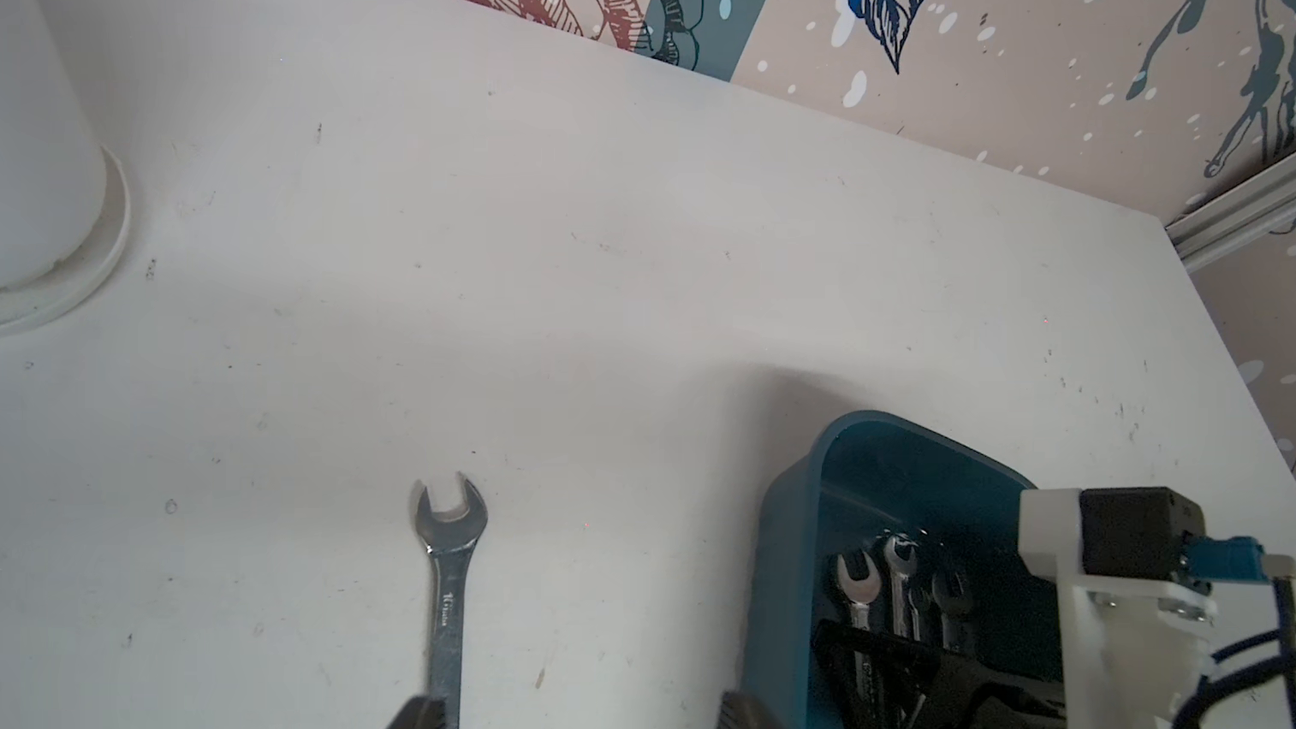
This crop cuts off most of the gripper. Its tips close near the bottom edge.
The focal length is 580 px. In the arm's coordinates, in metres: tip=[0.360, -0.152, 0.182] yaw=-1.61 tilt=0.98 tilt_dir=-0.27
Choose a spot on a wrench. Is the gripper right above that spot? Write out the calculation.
Wrench: pixel (450, 535)
Going straight down, the gripper lands at: (458, 711)
Offset right in the image ≈ -0.010 m
Offset up in the image ≈ 0.068 m
Image right, in the arm's axes = (cos(yaw), sin(yaw)) = (cos(-1.61), sin(-1.61)) = (-0.039, -0.999)
Image up, in the arm's axes = (-sin(yaw), cos(yaw)) = (0.999, -0.039)
Move = offset right × image right + offset up × image up = -0.010 × (-0.039, -0.999) + 0.068 × (0.999, -0.039) = (0.068, 0.007) m
Target = tip + move = (0.360, -0.152) + (0.068, 0.007) = (0.428, -0.145) m
Distance to move = √(0.068² + 0.007²) = 0.068 m
Lined up (within 0.02 m)? 0.068 ≥ 0.02, so no
